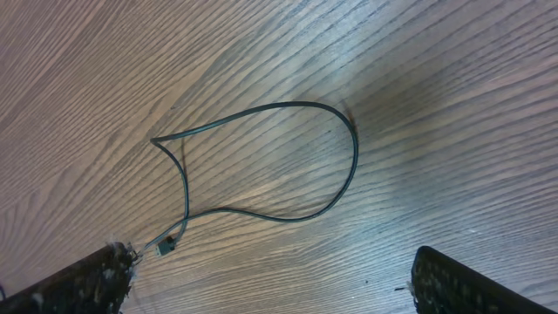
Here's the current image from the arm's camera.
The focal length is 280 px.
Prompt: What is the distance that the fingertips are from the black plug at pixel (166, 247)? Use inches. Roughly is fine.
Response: 11 in.

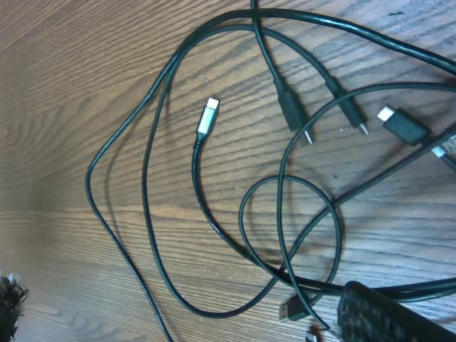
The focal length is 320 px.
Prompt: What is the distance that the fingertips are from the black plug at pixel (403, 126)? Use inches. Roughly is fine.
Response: 6 in.

